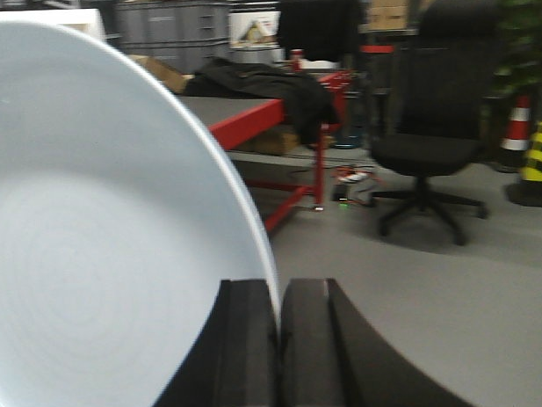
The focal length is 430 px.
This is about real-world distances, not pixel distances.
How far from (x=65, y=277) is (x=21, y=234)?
0.080 feet

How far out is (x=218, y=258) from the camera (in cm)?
15.0

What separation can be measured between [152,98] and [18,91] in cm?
6.1

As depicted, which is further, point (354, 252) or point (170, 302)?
point (354, 252)

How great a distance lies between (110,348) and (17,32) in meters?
0.114

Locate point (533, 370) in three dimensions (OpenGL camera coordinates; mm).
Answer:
(846, -539, -1429)

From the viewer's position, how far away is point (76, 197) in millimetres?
168

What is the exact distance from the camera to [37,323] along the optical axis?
17.3 cm

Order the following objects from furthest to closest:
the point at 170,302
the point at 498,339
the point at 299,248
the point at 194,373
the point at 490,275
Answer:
the point at 299,248, the point at 490,275, the point at 498,339, the point at 170,302, the point at 194,373

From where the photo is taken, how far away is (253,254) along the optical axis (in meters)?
0.135

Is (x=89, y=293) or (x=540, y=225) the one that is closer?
(x=89, y=293)

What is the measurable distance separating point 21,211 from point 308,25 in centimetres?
271.0

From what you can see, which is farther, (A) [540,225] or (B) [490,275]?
(A) [540,225]

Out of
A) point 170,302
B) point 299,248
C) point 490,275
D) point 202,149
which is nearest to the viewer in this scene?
point 202,149

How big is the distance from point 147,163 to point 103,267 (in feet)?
0.150

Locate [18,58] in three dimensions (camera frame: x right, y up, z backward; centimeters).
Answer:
(-8.7, 5.0, -15.1)

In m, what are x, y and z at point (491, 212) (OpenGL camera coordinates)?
(1.259, -0.049, -2.509)

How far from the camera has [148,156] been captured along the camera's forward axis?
0.489 feet

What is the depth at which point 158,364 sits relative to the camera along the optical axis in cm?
16.1

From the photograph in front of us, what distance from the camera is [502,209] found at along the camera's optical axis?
8.285 feet

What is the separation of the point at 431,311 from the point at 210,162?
1.773 metres

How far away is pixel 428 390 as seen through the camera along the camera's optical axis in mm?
71

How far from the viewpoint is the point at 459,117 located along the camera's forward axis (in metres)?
2.303
